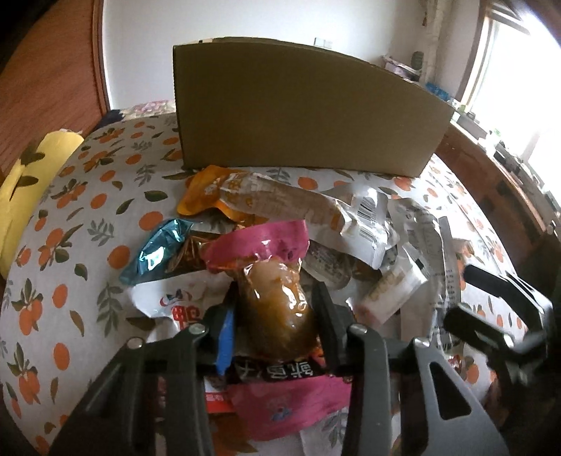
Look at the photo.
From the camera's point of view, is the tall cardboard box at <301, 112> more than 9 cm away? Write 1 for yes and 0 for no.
1

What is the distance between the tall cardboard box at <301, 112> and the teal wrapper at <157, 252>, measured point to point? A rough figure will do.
Around 16 cm

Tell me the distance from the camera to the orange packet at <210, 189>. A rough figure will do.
Around 16 cm

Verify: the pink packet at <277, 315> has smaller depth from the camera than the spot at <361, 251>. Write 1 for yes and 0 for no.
1

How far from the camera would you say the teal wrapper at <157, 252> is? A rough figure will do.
Around 12 cm

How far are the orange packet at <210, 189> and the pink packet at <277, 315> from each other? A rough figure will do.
Around 11 cm

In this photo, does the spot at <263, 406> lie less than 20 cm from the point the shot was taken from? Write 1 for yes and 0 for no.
1

